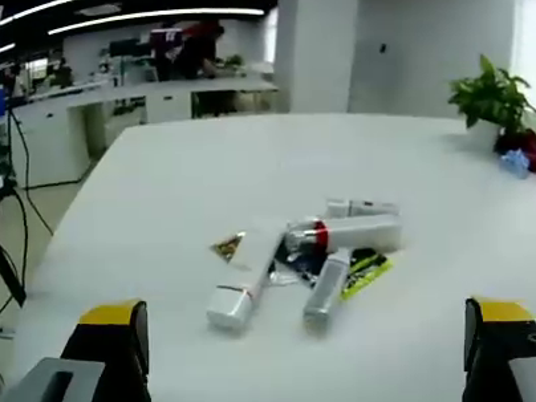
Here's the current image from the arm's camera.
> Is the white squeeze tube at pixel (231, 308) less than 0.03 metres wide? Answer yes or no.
No.
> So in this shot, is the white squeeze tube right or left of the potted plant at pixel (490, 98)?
Left.
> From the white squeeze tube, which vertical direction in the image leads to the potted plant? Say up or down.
Up.
